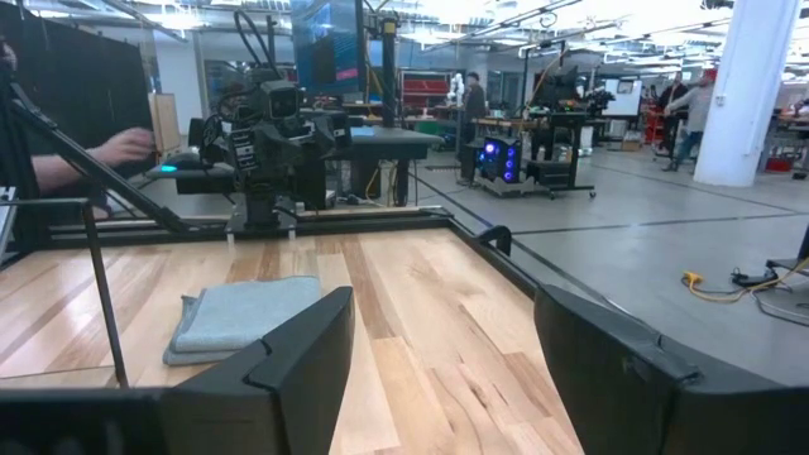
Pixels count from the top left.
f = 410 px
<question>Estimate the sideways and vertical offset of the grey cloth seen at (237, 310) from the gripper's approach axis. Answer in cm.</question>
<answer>left by 20.3, then down by 19.4</answer>
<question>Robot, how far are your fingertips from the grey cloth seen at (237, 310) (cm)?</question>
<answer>41.7</answer>
